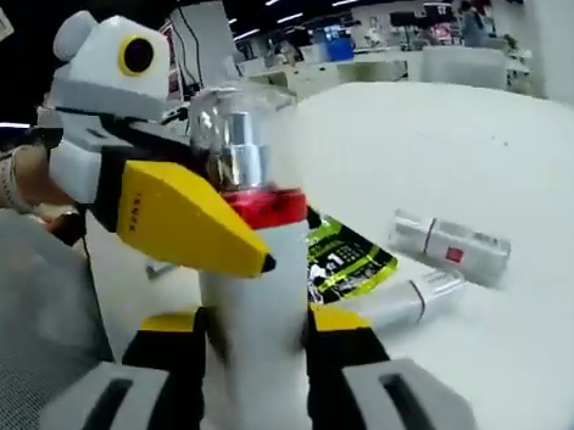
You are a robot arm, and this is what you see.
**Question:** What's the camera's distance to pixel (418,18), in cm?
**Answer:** 319.1

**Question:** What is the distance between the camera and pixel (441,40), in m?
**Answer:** 2.926

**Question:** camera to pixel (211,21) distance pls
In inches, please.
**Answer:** 146.6

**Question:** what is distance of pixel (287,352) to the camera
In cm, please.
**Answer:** 9.1

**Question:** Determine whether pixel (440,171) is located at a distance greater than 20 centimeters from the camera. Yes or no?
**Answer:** yes

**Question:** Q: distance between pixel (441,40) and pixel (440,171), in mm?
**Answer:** 4486

